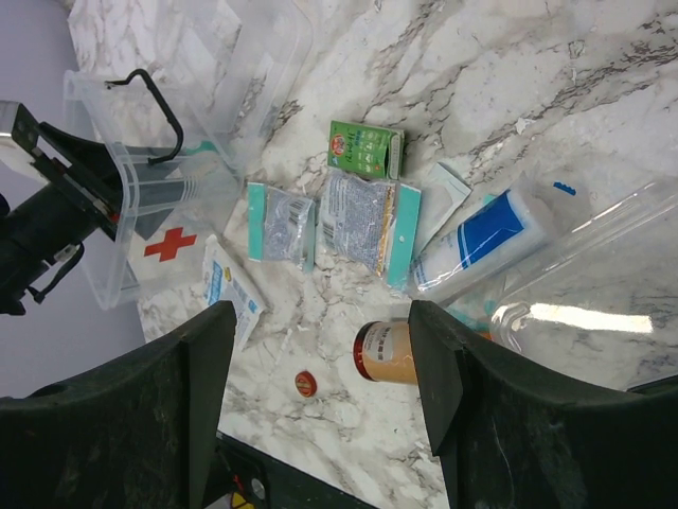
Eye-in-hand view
### Quick sanity check: is the red cross closer than 100 mm to the end effector tips?
nope

### Relative to the hand, does the black handle at (x=180, y=135) fall on the left or right?
Left, as far as I can tell.

### Report the distance the black handle at (x=180, y=135) lies ahead of the fingertips along the gripper's heading. A rough figure will do.
That'd be 239 mm.

### can u tell if the white bottle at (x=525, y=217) is left or right of gripper
Going by the photo, right.

### How far left/right must the TCP travel to sit in line with the small red cap at (x=304, y=381)? A rough figure will do.
Just about 29 mm to the left.

